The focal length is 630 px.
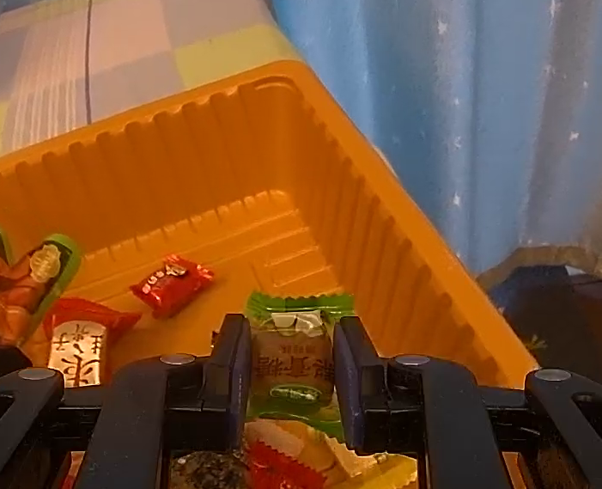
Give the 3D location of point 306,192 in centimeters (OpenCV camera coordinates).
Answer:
(0.3, -2.8, 34.3)

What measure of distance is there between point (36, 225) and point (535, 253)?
39.77 inches

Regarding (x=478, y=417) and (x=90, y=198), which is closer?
(x=478, y=417)

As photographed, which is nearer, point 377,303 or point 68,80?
point 377,303

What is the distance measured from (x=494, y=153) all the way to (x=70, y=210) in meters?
0.763

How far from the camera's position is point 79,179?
13.22 inches

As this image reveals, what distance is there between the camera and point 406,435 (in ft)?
0.313

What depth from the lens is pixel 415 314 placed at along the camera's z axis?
249 mm

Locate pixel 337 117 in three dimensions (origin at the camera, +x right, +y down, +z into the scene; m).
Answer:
(0.018, -0.061, 0.308)

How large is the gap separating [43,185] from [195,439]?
10.81 inches

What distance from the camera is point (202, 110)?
34.1cm

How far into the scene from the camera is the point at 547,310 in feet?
3.851

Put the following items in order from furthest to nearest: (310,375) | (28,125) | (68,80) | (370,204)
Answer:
1. (68,80)
2. (28,125)
3. (370,204)
4. (310,375)

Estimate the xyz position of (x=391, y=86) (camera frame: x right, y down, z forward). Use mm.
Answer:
(128, -222, 889)

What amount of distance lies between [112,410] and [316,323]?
6.6 cm

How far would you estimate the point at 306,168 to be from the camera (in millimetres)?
337

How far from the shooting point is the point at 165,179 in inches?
13.81

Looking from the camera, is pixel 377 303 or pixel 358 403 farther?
pixel 377 303

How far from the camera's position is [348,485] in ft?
0.763

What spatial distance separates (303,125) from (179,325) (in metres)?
0.119

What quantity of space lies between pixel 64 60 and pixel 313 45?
1.291ft

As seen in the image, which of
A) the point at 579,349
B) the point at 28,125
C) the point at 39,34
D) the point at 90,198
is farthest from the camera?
the point at 579,349

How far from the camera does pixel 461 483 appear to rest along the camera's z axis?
0.219ft
